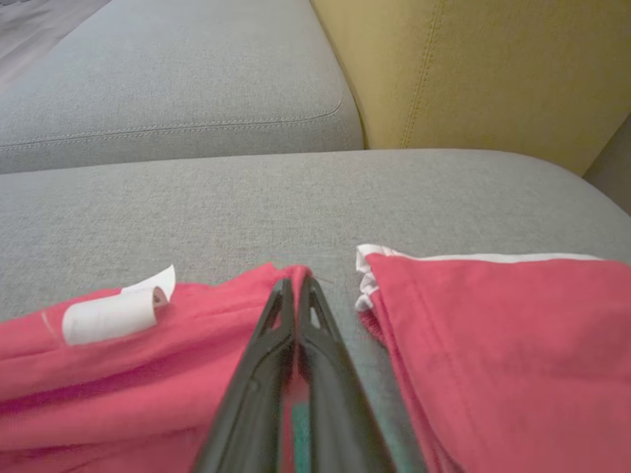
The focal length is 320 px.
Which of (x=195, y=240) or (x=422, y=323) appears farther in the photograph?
(x=195, y=240)

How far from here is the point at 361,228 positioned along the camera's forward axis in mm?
216

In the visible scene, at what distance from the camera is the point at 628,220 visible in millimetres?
258

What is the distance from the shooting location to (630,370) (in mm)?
129

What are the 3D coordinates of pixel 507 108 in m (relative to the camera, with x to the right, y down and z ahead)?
(0.212, -0.141, 0.381)

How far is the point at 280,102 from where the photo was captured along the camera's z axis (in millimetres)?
430

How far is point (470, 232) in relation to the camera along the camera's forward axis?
224 mm

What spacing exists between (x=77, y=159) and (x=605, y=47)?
23.80 inches

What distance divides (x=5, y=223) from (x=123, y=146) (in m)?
0.21

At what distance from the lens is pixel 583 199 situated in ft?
0.90

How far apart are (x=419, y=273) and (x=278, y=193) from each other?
0.13 meters

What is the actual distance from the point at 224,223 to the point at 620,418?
21.0 centimetres

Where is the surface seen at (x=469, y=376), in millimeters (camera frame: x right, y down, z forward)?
(51, 47, 108)

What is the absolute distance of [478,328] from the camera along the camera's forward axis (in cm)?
12.8

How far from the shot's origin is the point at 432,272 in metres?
0.15

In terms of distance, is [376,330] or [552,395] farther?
[376,330]

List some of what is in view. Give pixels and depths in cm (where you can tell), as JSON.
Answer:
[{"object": "small white fabric label", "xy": [114, 316]}, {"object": "yellow upholstered backrest", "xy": [495, 66], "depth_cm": 35.1}]

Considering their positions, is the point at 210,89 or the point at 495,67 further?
the point at 210,89
